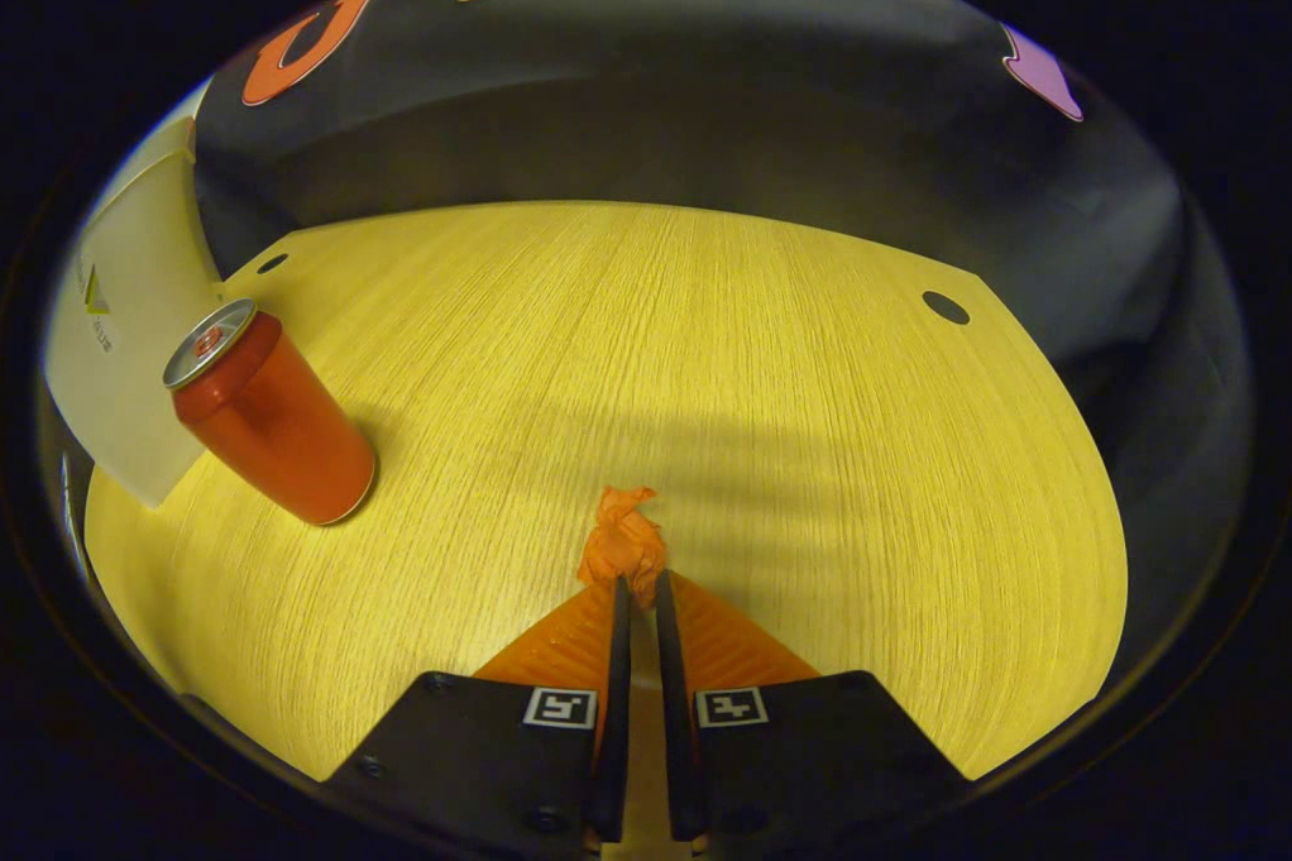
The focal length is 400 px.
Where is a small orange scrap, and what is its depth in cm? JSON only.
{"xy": [626, 549], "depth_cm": 15.0}
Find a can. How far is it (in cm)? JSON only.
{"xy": [306, 445], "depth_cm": 12.0}
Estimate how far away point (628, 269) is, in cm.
30.0
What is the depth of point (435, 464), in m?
0.182
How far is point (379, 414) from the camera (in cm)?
20.0
